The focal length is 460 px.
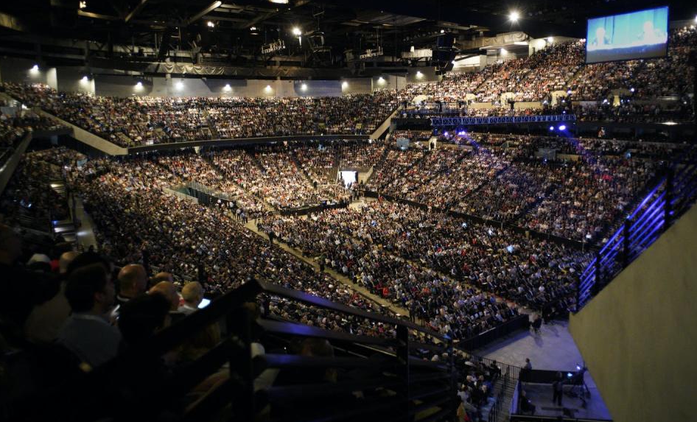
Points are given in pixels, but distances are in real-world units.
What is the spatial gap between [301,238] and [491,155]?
1806 cm

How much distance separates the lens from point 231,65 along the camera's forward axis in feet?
158

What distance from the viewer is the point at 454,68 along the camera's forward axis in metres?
55.2

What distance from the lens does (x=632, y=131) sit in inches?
1218

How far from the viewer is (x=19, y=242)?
2.93m

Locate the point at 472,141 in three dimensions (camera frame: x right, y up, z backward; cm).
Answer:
(1060, 598, -3957)

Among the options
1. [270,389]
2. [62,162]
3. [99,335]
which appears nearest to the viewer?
[270,389]

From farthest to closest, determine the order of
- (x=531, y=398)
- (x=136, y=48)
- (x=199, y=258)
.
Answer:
(x=136, y=48)
(x=199, y=258)
(x=531, y=398)

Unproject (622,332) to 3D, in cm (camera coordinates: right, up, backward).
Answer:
(253, -112, -427)

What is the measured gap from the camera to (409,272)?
19969mm

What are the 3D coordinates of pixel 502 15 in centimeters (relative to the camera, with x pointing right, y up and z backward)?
(1050, 1340, -3166)

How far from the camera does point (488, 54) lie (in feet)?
170

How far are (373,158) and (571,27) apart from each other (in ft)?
62.9

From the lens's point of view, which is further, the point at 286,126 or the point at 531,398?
the point at 286,126

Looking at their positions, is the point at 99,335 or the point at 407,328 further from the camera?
the point at 407,328

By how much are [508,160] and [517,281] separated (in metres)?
17.6

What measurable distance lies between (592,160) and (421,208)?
1150cm

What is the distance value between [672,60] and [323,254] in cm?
2848

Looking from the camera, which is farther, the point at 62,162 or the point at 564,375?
the point at 62,162

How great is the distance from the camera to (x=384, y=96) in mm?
52379

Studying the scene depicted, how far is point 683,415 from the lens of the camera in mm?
3229

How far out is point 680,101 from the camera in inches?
1117

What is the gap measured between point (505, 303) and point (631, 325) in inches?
540
